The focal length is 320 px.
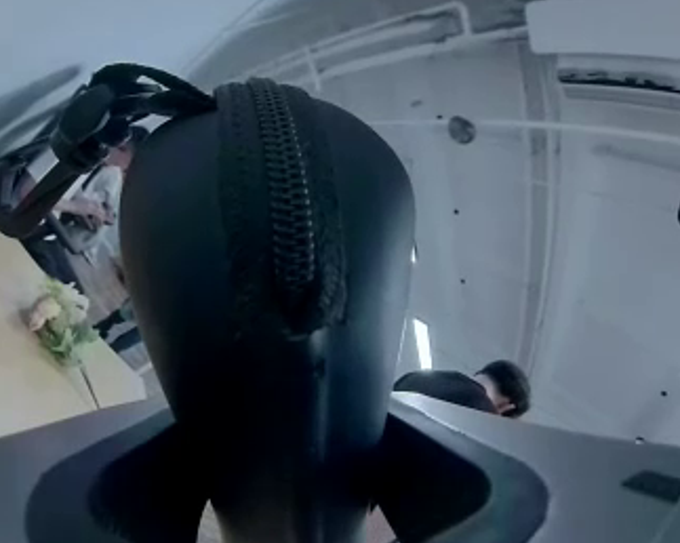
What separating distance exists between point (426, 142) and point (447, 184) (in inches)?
18.95

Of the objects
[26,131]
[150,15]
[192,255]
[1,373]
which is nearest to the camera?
[192,255]

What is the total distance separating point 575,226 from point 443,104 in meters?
1.499

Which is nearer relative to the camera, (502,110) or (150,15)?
(150,15)

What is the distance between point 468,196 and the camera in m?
3.072

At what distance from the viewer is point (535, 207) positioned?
8.328ft

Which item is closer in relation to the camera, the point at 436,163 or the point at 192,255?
the point at 192,255

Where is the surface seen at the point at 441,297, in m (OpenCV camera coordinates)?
(1.367, 0.363, 4.332)

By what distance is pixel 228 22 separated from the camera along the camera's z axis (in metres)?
1.546

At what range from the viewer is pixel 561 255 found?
8.361ft

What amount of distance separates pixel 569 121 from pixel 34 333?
2.643 meters

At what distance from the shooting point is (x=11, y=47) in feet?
1.451

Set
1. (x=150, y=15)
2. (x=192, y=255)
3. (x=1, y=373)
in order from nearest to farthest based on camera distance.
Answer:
(x=192, y=255) → (x=1, y=373) → (x=150, y=15)

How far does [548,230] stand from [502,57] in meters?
1.379

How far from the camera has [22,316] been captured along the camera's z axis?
15.84 inches

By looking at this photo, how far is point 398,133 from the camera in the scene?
126.63 inches

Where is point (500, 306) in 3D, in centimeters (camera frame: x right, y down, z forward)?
(183.1, 41.3, 357.3)

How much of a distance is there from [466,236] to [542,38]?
7.733 ft

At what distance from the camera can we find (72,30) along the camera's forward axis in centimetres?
59.6

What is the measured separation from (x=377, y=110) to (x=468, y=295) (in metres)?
2.429

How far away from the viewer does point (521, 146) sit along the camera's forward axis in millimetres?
2336

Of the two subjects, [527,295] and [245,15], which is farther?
[527,295]

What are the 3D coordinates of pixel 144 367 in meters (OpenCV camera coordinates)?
(-1.510, 0.797, 2.187)
